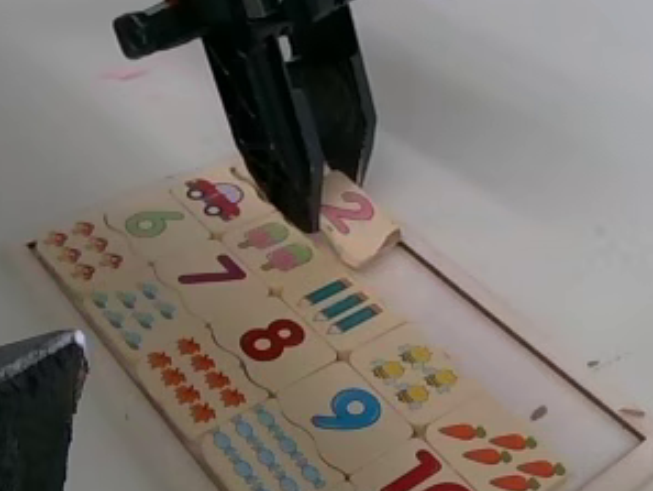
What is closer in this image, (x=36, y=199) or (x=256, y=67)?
(x=256, y=67)

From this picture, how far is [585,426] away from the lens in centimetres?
25.4

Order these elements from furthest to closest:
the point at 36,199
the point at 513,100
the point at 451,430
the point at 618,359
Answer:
the point at 513,100, the point at 36,199, the point at 618,359, the point at 451,430

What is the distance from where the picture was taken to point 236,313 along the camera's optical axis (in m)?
0.276

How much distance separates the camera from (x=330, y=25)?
0.305m

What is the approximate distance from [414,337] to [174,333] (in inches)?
2.99

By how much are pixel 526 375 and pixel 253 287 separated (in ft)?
0.303

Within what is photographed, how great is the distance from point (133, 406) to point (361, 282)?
0.088m

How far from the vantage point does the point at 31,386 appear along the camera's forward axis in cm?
8.4

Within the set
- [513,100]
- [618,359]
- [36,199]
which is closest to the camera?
[618,359]

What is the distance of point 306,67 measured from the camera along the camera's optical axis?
0.313 metres

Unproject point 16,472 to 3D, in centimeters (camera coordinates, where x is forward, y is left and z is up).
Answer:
(7.8, 2.9, -2.1)

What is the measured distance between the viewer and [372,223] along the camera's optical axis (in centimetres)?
31.0

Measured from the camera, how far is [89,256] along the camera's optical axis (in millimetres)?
295

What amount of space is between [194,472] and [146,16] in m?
0.133

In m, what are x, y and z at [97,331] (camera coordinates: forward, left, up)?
(0.269, 0.072, -0.027)

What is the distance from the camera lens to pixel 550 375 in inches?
10.60

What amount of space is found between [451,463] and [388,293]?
2.82 inches

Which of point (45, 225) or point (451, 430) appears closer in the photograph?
point (451, 430)

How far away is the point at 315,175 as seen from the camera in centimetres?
29.1

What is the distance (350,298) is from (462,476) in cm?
7.5

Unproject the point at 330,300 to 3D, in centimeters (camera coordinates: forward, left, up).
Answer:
(28.4, -0.1, -1.9)

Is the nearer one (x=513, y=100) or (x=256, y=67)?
(x=256, y=67)
